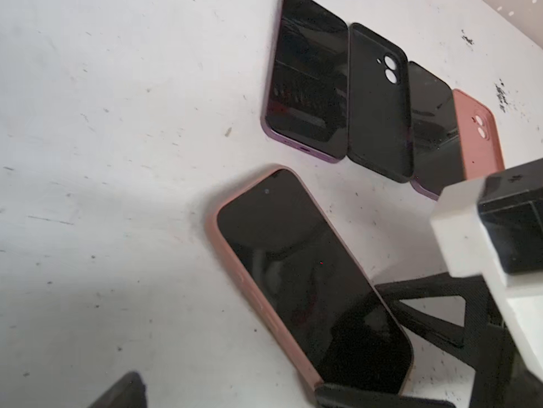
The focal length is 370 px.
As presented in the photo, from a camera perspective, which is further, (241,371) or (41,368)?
(241,371)

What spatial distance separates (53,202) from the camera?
0.191 m

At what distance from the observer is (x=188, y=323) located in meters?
0.199

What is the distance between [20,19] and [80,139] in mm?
69

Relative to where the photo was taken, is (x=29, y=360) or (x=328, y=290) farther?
(x=328, y=290)

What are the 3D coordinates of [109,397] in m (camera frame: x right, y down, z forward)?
(-0.034, 0.038, 0.090)

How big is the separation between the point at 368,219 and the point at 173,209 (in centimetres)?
14.2

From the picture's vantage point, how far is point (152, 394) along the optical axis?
182 mm

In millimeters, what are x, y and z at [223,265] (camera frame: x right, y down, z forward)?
(-25, 31, 217)

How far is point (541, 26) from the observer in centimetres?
64.2

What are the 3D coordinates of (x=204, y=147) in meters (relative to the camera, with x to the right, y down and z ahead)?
(-0.039, -0.033, 0.237)

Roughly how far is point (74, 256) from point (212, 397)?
0.088m

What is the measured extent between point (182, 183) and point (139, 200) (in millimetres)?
25

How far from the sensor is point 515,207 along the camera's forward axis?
11.9 cm

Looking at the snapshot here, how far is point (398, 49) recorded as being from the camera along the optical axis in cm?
36.8

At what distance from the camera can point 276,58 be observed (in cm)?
28.1

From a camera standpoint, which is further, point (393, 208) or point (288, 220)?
point (393, 208)

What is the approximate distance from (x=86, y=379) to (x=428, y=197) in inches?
10.81

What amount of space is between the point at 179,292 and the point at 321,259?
0.085 metres

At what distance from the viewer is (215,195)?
229mm

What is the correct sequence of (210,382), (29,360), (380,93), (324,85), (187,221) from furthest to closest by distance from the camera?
(380,93), (324,85), (187,221), (210,382), (29,360)

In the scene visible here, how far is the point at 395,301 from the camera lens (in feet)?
0.802

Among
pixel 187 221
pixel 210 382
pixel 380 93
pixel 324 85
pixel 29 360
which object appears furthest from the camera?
pixel 380 93
